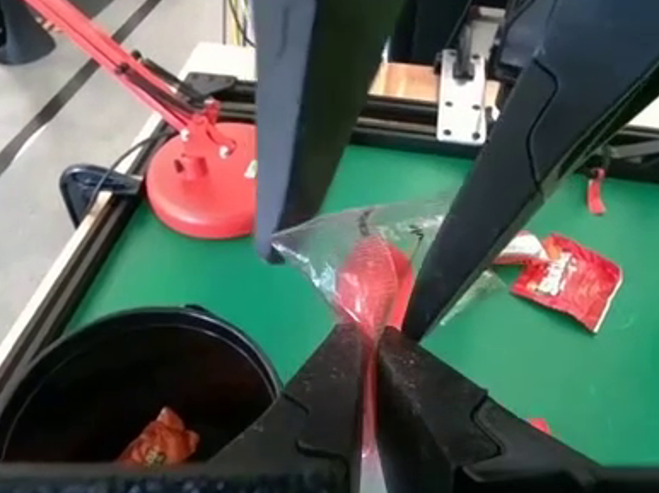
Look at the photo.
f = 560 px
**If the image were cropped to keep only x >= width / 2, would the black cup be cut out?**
yes

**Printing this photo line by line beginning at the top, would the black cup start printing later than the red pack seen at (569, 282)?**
yes

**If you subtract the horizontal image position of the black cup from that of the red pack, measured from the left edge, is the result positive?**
yes

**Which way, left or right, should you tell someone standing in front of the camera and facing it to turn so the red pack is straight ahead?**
left

